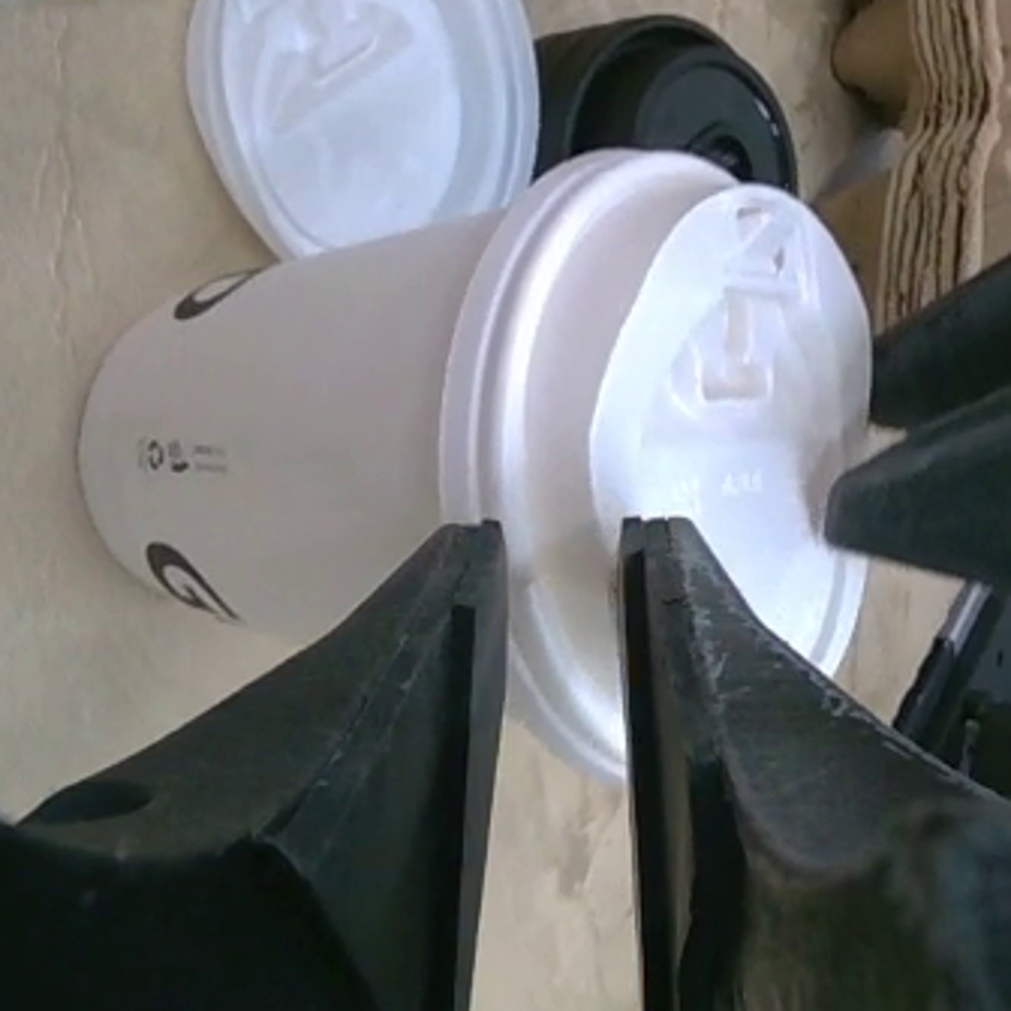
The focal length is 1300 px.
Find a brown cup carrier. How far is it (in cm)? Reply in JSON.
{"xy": [958, 43], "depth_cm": 42.9}
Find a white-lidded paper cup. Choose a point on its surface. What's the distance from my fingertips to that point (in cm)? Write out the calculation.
Where the fingertips would meet: pixel (568, 547), depth ≈ 14.8 cm
White-lidded paper cup: pixel (549, 368), depth ≈ 16.0 cm
Forward = object depth - fingertip depth = 16.0 - 14.8 = 1.2 cm
Right of the fingertips ≈ -0.3 cm
Down from the fingertips ≈ -2.0 cm
Total distance = √(forward² + right² + down²) = √(1.2² + (-0.3)² + (-2.0)²) = 2.4 cm
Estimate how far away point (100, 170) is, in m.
0.234
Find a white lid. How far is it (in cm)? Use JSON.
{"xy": [356, 61], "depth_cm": 27.5}
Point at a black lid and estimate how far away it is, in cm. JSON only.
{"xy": [648, 88], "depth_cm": 30.8}
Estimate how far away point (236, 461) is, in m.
0.194
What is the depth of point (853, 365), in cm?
20.6
